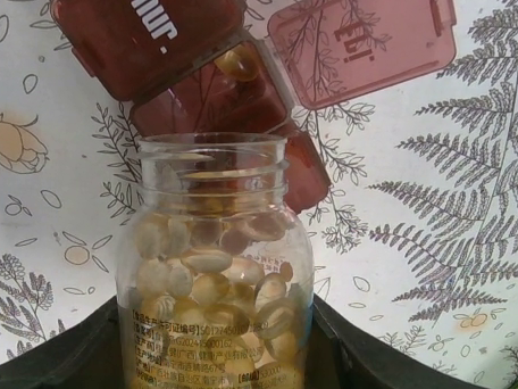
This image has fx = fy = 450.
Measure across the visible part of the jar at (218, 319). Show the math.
Real size: about 4.7 cm
Edges: (120, 319), (310, 319)
Apparent size = 310 - 120 = 190 px
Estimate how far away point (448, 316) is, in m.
0.219
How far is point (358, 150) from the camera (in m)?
0.156
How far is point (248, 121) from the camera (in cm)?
12.0
